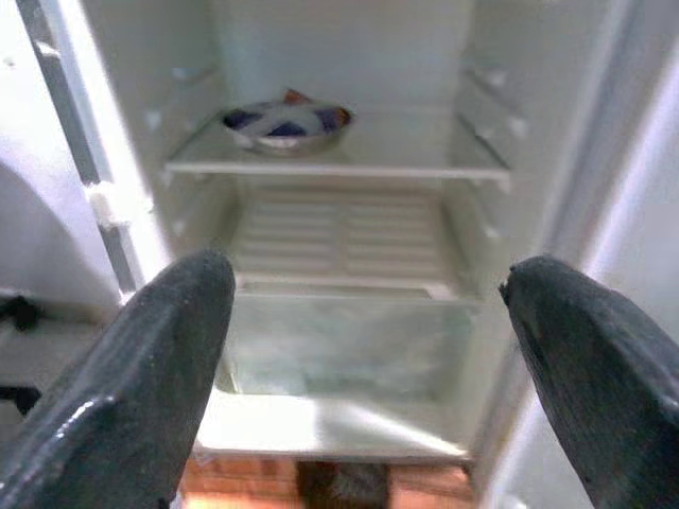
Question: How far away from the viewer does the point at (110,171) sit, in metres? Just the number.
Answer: 0.385

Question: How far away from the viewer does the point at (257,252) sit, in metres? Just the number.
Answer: 0.603

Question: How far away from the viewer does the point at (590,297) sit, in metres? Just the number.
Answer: 0.074

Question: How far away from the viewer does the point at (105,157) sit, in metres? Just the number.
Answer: 0.378

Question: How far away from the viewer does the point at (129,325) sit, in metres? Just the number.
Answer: 0.066

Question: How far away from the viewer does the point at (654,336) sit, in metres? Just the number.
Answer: 0.065

